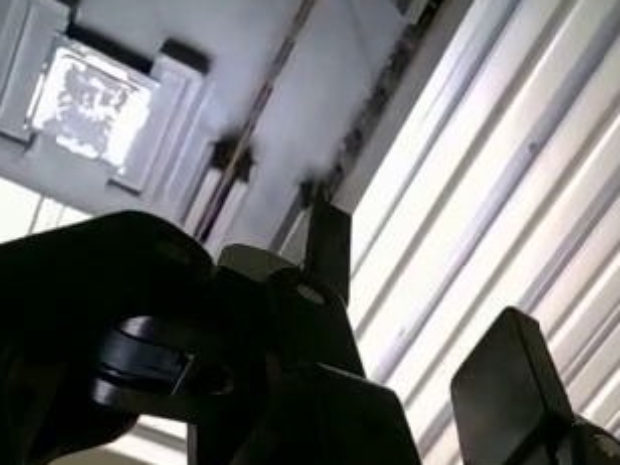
**Question:** Let me know the depth of the point at [194, 248]. In inches, please.
**Answer:** 4.5 in

**Question:** Please tell me the depth of the point at [333, 212] as seen from the camera. In inches, please.
**Answer:** 5.8 in

**Question:** How much farther off is the point at [546, 319] than the point at [29, 109] (inches)?
**Answer:** 2.2 in

**Question:** Depth reading at the point at [524, 39] (inches)?
**Answer:** 11.7 in

